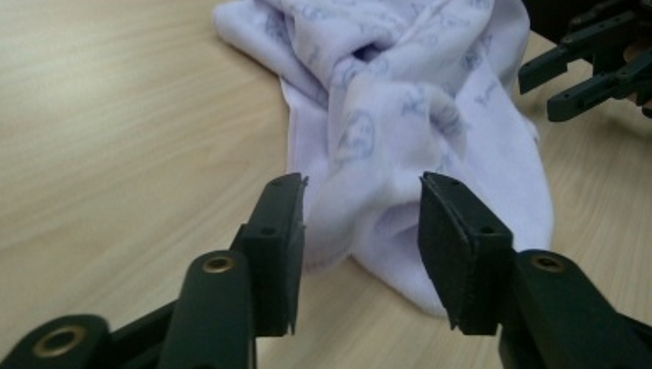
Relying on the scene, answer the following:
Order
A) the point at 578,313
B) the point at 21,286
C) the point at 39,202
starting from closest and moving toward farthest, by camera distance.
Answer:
the point at 578,313 → the point at 21,286 → the point at 39,202

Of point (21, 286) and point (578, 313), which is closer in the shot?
point (578, 313)

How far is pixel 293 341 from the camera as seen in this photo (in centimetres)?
15.6

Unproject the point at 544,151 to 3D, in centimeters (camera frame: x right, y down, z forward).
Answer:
(17.6, -2.7, 29.3)

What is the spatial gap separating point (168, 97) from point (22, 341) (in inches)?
7.68

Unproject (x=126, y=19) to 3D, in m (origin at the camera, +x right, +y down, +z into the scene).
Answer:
(-0.144, -0.119, 0.263)

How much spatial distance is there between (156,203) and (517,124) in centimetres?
23.3

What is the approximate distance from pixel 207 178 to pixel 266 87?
0.09 metres

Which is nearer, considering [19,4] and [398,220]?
[398,220]

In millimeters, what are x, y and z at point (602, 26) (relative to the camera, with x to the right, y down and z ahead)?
(213, -122, 279)

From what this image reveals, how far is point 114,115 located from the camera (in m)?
0.20

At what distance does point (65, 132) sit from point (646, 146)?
46.4cm

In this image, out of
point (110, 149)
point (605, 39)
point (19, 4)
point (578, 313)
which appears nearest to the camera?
point (578, 313)

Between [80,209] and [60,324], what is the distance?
13.2 cm

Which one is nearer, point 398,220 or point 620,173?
point 398,220

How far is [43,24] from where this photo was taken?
0.24 m

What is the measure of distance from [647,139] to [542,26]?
0.24m

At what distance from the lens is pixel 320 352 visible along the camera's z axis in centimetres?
15.6

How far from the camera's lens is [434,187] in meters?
0.09

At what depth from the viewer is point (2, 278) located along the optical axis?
14.3 centimetres

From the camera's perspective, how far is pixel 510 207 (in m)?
0.22

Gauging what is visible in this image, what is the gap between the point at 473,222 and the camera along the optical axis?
7.6 cm

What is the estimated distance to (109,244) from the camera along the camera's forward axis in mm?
161
